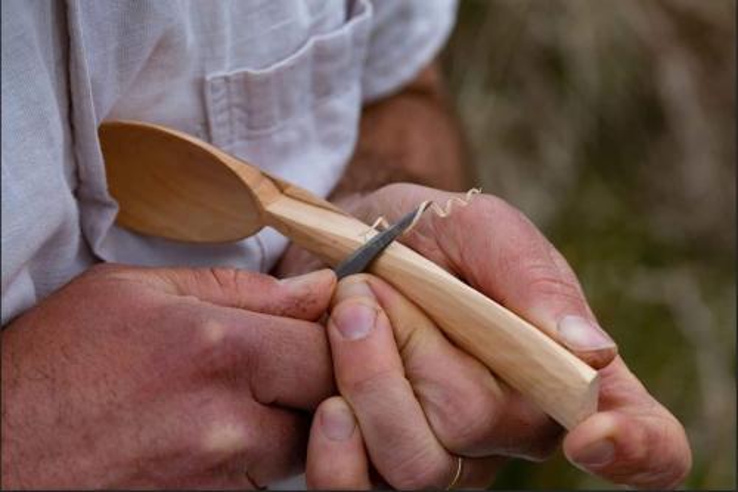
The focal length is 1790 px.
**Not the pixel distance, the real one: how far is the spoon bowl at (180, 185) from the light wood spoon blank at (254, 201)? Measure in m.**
Around 0.041 m.

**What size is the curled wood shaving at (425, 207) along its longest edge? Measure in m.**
My estimate is 0.051 m.

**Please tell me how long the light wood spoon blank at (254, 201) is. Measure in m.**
About 0.227 m, I think.

